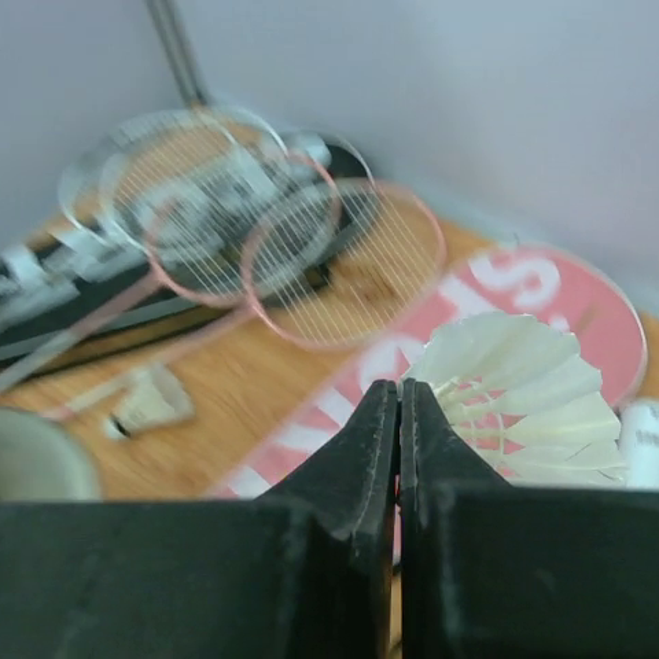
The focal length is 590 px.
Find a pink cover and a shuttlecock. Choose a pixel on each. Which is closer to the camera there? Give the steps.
Pink cover: pixel (515, 280), depth ≈ 67.8 cm
Shuttlecock: pixel (155, 405), depth ≈ 58.0 cm
Depths: 58.0 < 67.8
Closer to the camera: shuttlecock
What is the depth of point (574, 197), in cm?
65.2
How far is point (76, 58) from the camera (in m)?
0.76
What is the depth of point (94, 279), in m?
0.71
